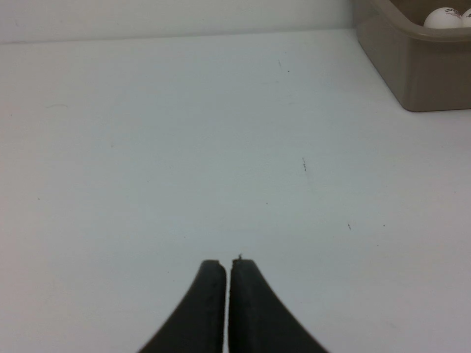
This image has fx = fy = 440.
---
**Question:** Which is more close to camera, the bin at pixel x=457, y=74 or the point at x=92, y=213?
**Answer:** point at x=92, y=213

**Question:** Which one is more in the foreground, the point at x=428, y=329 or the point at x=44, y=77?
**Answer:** point at x=428, y=329

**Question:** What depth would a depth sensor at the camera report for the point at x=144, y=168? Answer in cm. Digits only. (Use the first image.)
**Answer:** 36.6

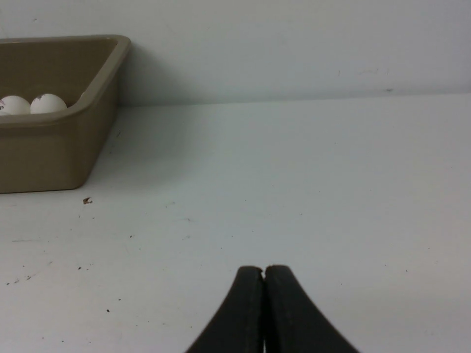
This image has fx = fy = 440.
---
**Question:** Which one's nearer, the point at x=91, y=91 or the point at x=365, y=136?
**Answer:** point at x=91, y=91

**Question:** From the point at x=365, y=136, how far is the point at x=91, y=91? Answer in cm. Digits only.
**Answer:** 28.6

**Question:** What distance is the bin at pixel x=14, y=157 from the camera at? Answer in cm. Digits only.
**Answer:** 39.9

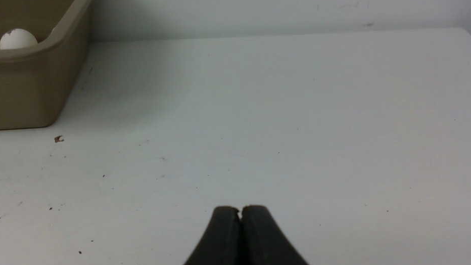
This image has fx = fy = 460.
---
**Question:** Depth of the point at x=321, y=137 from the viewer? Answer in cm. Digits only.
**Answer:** 40.2

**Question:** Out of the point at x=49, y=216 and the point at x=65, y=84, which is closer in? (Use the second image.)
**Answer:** point at x=49, y=216

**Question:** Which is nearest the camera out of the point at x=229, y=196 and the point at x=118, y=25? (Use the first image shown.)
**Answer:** point at x=229, y=196

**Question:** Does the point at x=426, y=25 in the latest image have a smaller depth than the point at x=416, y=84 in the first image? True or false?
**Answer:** false

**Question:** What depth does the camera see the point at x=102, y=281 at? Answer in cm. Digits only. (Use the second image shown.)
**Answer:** 32.7

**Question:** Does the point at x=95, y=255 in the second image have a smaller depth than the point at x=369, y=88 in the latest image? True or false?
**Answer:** true

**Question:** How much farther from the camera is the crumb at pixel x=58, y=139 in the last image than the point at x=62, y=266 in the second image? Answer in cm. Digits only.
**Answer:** 6.3

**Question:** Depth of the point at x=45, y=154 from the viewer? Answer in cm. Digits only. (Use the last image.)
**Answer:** 38.8

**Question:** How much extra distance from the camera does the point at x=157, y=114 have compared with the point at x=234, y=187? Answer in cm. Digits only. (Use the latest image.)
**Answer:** 8.3

